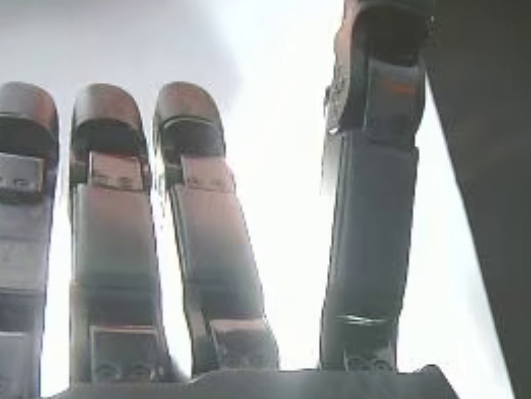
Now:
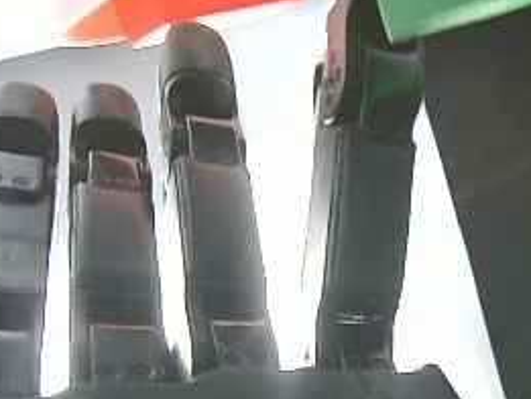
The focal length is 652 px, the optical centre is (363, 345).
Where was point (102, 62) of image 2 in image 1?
[88, 10]
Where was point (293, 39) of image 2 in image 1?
out of view
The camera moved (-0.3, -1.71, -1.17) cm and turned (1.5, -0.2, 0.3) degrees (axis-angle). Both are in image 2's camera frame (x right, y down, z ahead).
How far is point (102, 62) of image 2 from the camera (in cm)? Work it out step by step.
In image 1: (88, 10)
Lens distortion: too large to triangulate
Depth ≈ 47.6 cm
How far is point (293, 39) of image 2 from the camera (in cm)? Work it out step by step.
In image 1: out of view, so can't triangulate
Depth ≈ 57.3 cm
